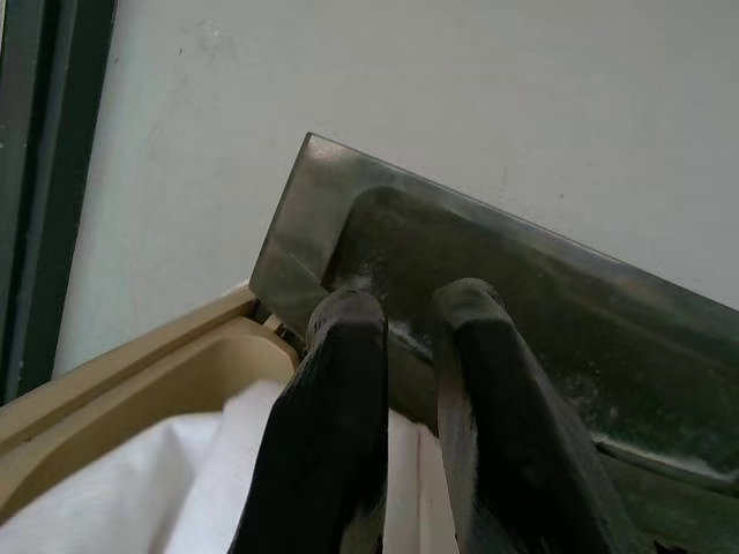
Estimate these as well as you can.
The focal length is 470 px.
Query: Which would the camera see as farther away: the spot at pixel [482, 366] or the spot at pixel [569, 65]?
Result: the spot at pixel [569, 65]
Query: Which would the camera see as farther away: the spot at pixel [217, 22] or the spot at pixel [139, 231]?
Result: the spot at pixel [139, 231]
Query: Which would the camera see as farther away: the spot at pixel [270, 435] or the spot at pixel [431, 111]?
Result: the spot at pixel [431, 111]
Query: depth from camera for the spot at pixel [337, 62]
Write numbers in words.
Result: forty-four centimetres
